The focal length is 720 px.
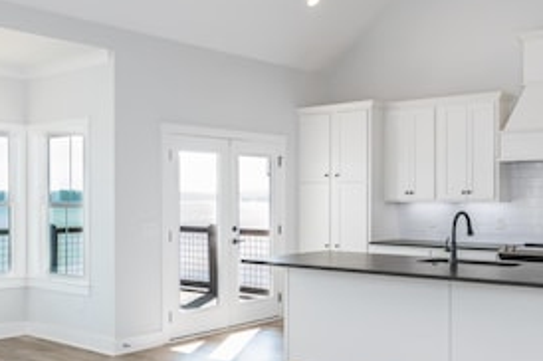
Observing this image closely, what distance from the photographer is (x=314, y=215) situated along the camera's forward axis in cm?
782

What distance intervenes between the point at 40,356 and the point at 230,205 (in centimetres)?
224

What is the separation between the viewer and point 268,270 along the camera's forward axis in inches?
298

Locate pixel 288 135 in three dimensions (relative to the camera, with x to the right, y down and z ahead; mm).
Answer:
(191, -483, 7864)

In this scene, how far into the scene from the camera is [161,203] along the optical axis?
6.48 meters

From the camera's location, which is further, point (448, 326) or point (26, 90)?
point (26, 90)

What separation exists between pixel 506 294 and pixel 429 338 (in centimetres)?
65

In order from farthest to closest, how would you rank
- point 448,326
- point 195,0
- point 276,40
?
point 276,40
point 195,0
point 448,326

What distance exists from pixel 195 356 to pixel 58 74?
2.93m

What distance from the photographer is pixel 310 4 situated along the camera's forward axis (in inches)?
280

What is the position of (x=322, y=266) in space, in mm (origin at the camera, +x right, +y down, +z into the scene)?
(370, 628, 5173)

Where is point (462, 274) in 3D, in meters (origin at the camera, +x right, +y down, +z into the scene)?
(1.22, 0.60, 4.51)

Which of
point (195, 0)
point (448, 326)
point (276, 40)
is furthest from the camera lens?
point (276, 40)

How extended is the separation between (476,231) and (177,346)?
3122 millimetres

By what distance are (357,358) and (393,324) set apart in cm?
42

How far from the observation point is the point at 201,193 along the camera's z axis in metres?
6.91

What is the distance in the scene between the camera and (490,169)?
6689 mm

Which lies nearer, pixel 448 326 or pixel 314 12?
pixel 448 326

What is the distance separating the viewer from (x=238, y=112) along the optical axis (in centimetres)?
727

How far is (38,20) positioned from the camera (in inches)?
223

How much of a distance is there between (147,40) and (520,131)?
3.40m

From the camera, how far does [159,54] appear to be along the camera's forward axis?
6518mm

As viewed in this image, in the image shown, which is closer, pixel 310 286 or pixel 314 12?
pixel 310 286
